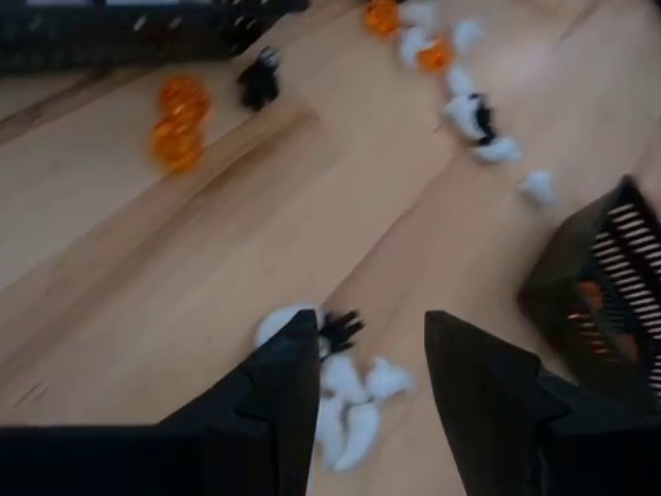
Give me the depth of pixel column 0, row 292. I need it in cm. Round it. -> 16 cm
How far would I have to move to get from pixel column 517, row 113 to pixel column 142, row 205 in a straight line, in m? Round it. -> 0.28 m
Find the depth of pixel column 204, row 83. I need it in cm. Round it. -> 22 cm
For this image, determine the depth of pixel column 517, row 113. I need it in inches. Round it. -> 13 in
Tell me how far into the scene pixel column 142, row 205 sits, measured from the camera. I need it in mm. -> 191 mm
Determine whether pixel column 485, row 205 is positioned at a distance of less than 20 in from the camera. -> yes
